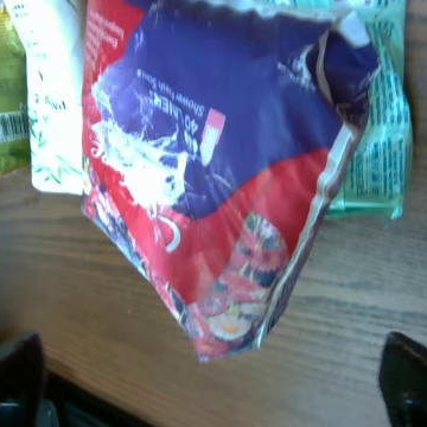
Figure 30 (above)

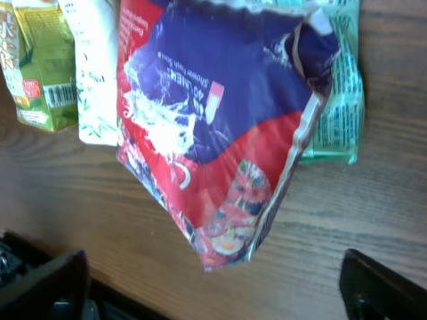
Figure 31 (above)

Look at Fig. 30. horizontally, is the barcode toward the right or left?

left

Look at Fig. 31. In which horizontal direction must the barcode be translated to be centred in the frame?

right

